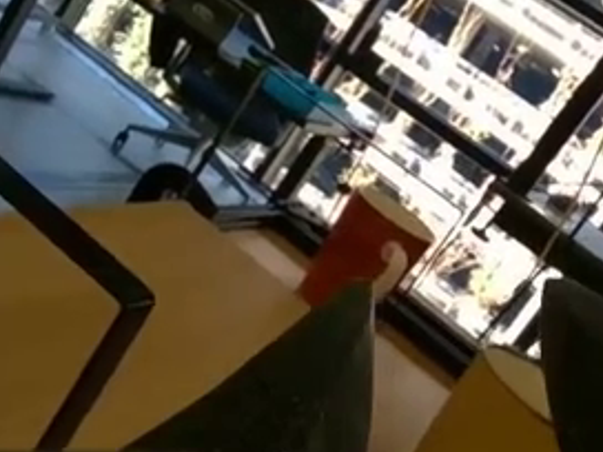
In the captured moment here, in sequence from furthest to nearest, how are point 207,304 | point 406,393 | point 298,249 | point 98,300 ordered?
1. point 298,249
2. point 406,393
3. point 207,304
4. point 98,300

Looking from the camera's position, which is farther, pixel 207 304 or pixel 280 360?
pixel 207 304

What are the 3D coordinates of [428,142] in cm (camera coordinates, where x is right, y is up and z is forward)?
(60.5, 39.2, 332.9)

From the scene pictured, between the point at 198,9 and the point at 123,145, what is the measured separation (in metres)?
1.09

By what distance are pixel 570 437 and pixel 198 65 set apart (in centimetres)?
259.8

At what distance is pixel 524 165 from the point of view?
1309mm

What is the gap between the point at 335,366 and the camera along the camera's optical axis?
0.249ft

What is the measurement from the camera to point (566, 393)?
0.09 m

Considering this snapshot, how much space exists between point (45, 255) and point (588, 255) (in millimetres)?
970

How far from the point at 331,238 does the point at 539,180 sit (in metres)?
0.75

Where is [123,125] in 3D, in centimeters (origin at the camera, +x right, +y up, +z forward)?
(-80.8, 46.8, 339.1)

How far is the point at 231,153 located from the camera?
3.21 metres

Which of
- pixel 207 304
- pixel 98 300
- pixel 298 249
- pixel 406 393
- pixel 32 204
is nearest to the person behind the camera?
pixel 32 204

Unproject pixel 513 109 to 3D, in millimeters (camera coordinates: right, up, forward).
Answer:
(972, 533, 3181)

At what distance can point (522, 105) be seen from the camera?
316.2 cm

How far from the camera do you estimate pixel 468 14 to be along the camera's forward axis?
3.18 metres

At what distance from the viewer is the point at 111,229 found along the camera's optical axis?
0.51 metres

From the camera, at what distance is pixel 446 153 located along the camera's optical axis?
3.30m

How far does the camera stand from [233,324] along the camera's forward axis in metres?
0.50

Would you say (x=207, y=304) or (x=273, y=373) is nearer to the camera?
(x=273, y=373)

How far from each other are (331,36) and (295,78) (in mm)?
1270

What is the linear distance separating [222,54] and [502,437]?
1843mm

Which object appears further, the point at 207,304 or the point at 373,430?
the point at 373,430
